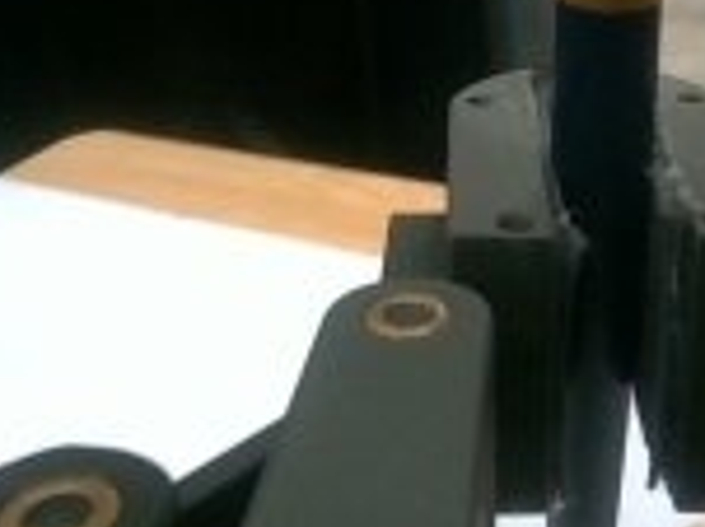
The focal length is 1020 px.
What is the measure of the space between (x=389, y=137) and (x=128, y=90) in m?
0.41

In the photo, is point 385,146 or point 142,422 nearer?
point 142,422

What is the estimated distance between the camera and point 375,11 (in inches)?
58.07

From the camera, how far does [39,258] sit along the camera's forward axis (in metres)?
0.53

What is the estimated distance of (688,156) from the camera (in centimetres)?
8.9

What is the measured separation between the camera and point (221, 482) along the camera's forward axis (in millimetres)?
72

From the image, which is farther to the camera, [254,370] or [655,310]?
[254,370]

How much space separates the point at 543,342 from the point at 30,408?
376mm

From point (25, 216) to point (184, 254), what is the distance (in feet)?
0.38

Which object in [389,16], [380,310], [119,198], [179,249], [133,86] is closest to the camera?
[380,310]

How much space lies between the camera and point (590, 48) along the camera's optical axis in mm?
88

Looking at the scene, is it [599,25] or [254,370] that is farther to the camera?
[254,370]

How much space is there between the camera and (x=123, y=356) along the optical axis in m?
0.45

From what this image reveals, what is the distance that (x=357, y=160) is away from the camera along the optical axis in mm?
1594

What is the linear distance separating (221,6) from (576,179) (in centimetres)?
153.7

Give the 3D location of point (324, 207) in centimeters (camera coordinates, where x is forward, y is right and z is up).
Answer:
(56.6, -1.4, 3.1)

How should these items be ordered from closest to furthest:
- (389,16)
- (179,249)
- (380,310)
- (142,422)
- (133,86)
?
(380,310)
(142,422)
(179,249)
(389,16)
(133,86)

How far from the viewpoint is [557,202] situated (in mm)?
90

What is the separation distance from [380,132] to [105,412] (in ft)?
3.91

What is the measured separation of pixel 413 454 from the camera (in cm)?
6.1

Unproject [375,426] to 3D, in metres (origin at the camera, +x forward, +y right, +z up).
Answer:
(0.064, 0.002, -0.010)

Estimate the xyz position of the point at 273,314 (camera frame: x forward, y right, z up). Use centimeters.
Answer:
(45.3, -3.3, -2.2)
